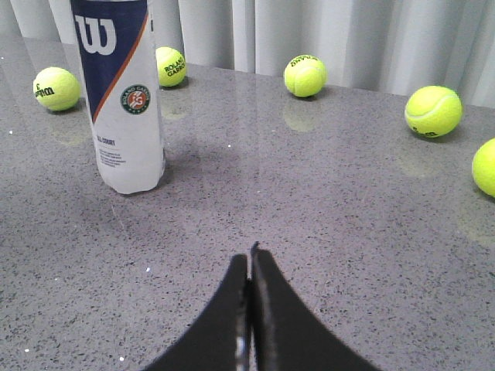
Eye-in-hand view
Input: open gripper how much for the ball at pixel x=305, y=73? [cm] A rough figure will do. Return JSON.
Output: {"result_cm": 7}
